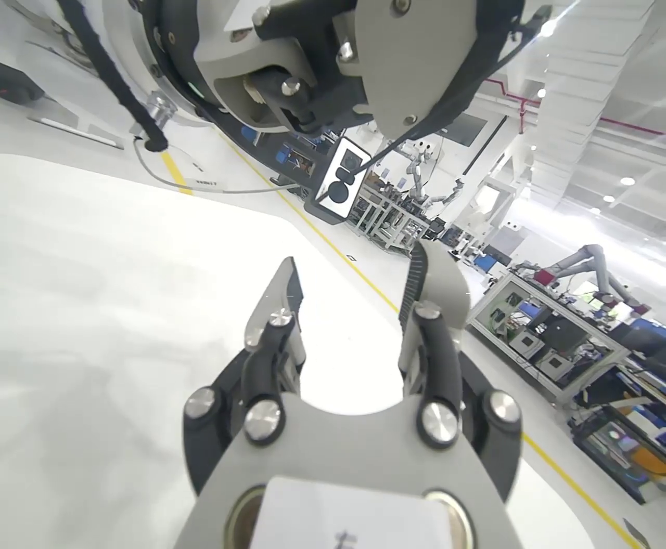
<question>Is point (574,217) more distant from the camera than 3.1 m? True or false?</question>
<answer>true</answer>
<question>Could you estimate how far point (396,227) is from the camera? Roughly is fine.</question>
<answer>4.5 m</answer>
<question>Report the point-to-point distance between point (574,217) and point (621,203). Roughly is fine.</question>
<answer>0.9 m</answer>
<question>How far from the camera would you say point (621,203) is? Roughly is fine.</question>
<answer>5.4 m</answer>
<question>3 m: is point (610,90) farther than that from the camera? True or false?</question>
<answer>true</answer>
